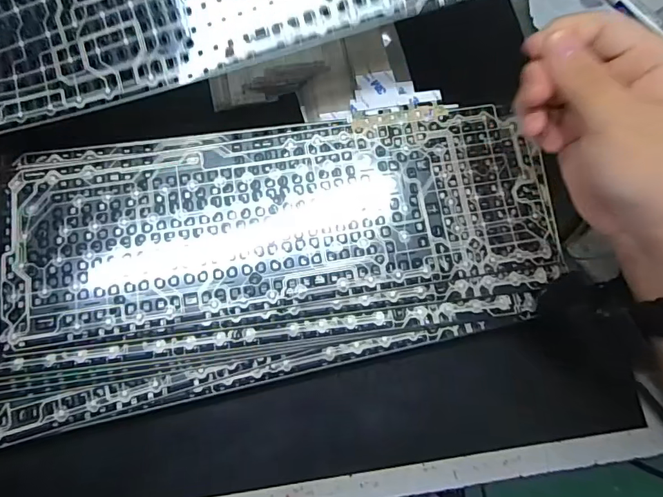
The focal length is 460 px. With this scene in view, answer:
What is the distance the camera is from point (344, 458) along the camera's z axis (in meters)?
0.311

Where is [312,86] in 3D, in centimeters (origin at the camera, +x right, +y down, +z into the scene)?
(-1.5, -12.6, 34.5)

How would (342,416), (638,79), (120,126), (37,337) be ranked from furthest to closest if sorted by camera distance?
(120,126) > (342,416) > (37,337) > (638,79)

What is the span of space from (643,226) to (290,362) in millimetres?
214

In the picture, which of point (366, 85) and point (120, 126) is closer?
point (366, 85)

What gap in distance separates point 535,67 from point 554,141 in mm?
47

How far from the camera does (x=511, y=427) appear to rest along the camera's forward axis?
32.9 cm

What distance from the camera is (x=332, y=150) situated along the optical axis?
318 mm

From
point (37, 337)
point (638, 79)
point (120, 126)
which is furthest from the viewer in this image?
point (120, 126)

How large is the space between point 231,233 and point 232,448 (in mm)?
143

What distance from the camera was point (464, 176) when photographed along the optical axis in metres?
0.328

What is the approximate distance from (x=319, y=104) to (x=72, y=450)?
0.289 meters

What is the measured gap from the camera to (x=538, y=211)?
1.090 ft

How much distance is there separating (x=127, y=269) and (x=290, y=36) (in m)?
0.178

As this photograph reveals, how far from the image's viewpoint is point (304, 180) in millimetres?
313

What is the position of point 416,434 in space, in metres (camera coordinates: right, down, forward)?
(0.056, 0.125, 0.324)

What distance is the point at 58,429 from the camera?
0.272m

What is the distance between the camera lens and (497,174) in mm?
332

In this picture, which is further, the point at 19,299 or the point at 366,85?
the point at 366,85

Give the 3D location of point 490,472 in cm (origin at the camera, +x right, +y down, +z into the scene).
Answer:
(10.4, 14.8, 32.5)

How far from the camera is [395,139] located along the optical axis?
12.76 inches

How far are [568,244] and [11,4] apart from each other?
418 mm

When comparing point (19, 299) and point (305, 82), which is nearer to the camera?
point (19, 299)
